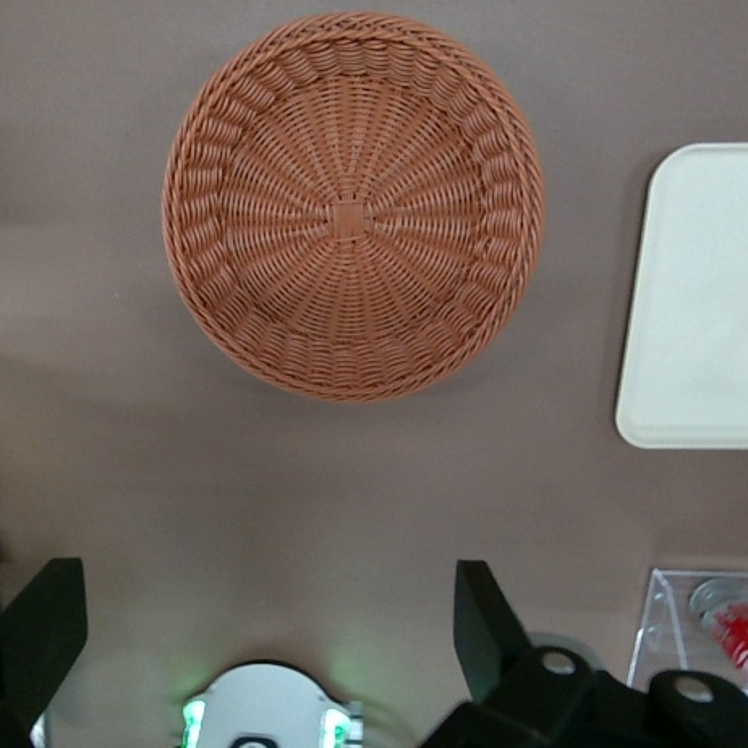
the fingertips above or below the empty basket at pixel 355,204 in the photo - below
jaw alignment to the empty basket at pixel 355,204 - right: 0.04 m, up: 0.13 m
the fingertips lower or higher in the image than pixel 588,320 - lower
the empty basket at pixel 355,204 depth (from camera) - 0.52 m
